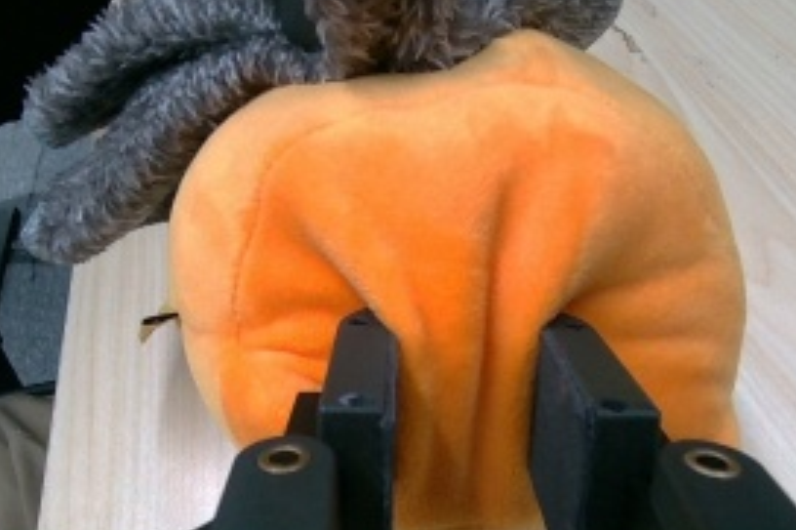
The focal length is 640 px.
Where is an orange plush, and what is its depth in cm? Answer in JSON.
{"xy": [481, 197], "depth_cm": 8.8}
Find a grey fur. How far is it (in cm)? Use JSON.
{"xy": [185, 51], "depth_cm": 13.2}
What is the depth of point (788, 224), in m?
0.226
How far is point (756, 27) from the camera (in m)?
0.308
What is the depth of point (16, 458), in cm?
28.1
